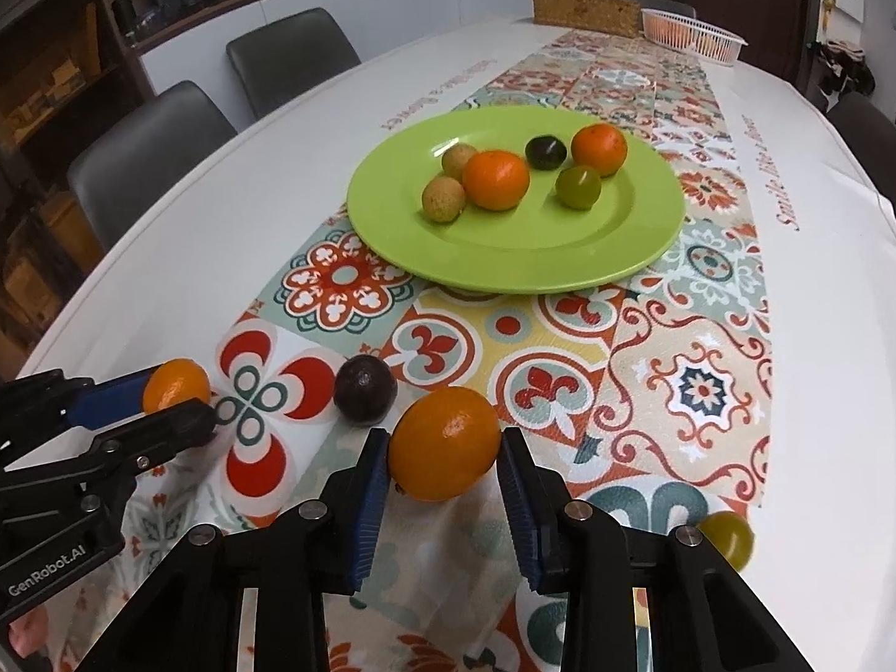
Estimate the dark fruit at column 365, row 389's real width, not how big it looks in the image.
Answer:
2.6 cm
ok so the green plate and the dark fruit at column 365, row 389, which one is further away from the camera in this shot
Answer:
the green plate
What's the distance from my viewpoint to the green fruit at column 727, row 538?
Answer:
9.0 cm
